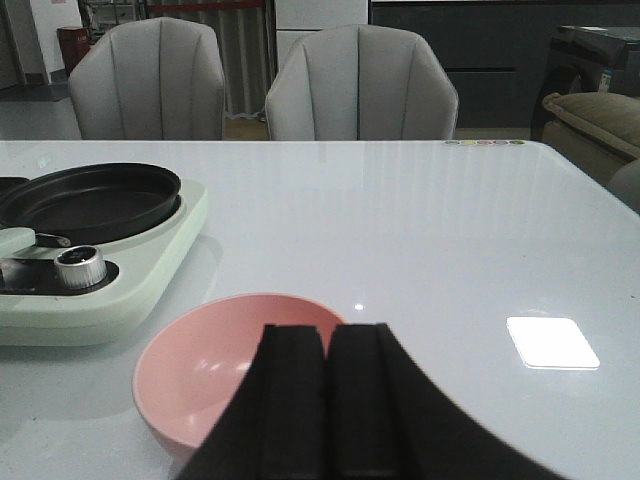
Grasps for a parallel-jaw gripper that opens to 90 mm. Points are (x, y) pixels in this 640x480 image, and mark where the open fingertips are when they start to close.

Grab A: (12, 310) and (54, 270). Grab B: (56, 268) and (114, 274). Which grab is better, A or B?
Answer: B

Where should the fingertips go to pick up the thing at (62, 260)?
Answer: [[41, 284], [121, 264]]

